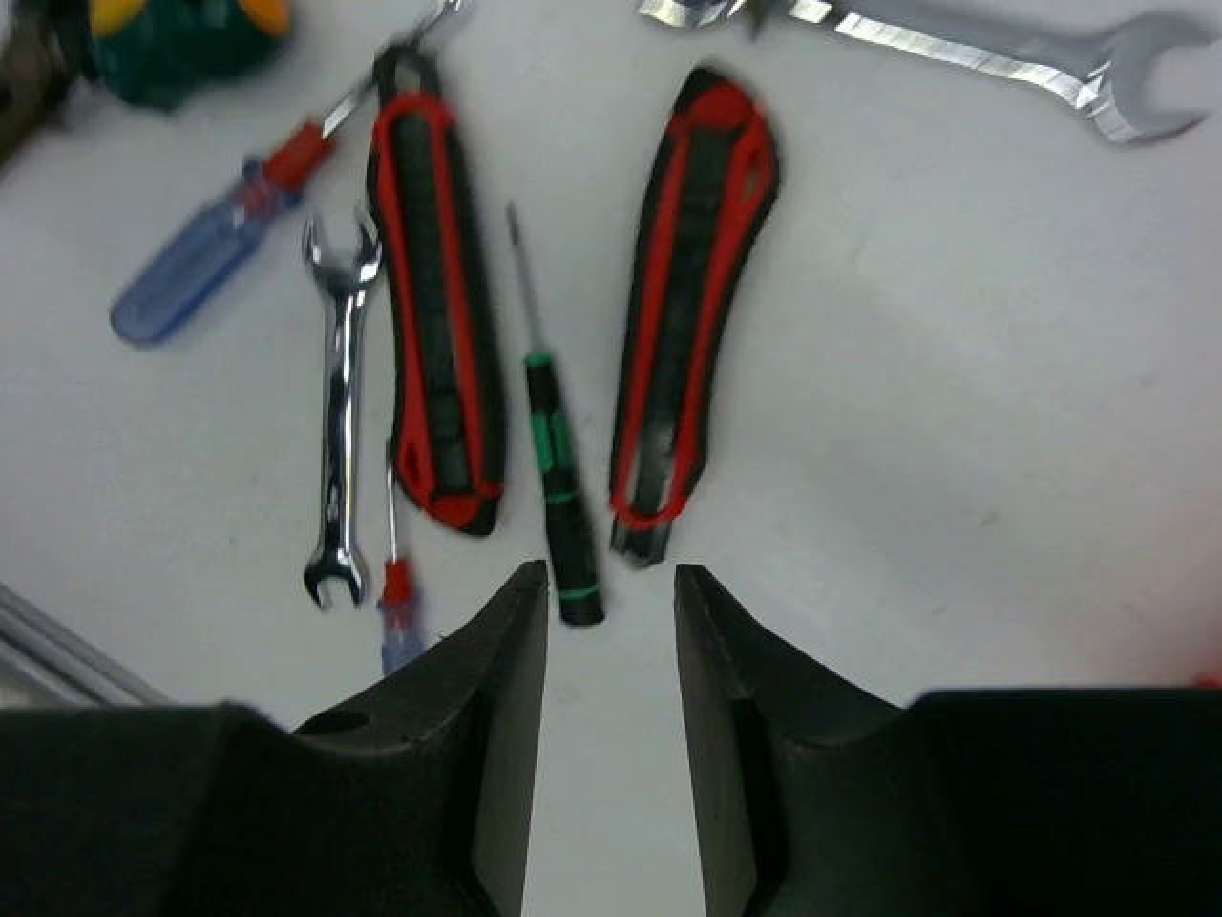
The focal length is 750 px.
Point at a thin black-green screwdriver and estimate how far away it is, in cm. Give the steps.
Pixel: (556, 480)
Endpoints: (508, 203), (585, 626)
Size in the image = √((585 - 508)² + (626 - 203)²) = 430 px
True size ≈ 15.0 cm
Distance = focal length · true size / size in the image = 750 · 15.0 / 430 = 26.2 cm
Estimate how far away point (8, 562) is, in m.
0.304
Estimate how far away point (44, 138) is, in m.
0.258
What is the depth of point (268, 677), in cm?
30.6
